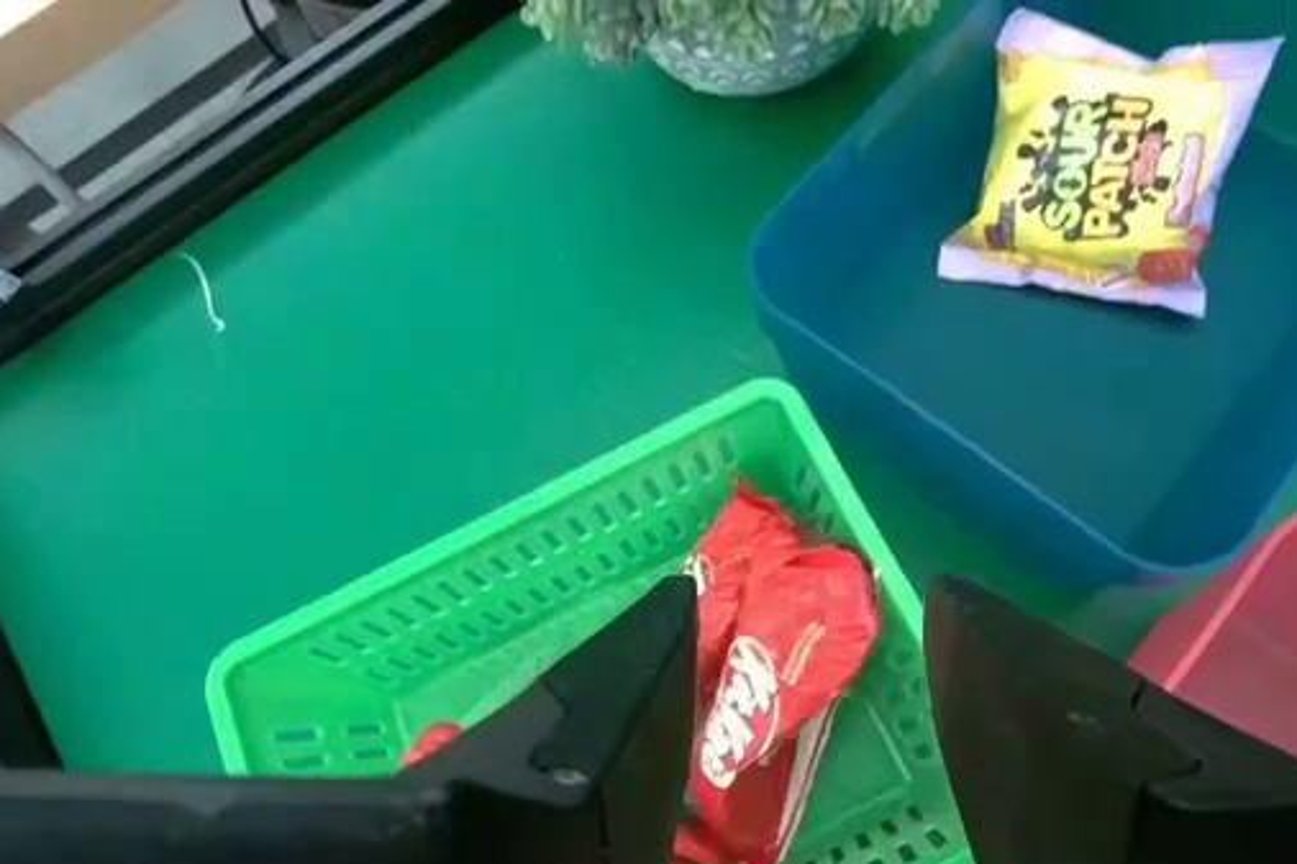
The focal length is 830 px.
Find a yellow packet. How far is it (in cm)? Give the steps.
Pixel: (1121, 124)
Edge pixels: (995, 127), (1216, 187)
Span in pixels = √((1216 - 995)² + (187 - 127)²) = 229 px
Real span ≈ 6.3 cm
Distance from the camera = focal length × real span / span in pixels = 830 × 6.3 / 229 = 22.8 cm
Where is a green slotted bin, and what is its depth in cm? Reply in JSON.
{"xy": [403, 655], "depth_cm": 22.1}
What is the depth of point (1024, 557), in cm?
22.4
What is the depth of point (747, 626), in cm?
18.0
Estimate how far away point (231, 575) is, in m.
0.26
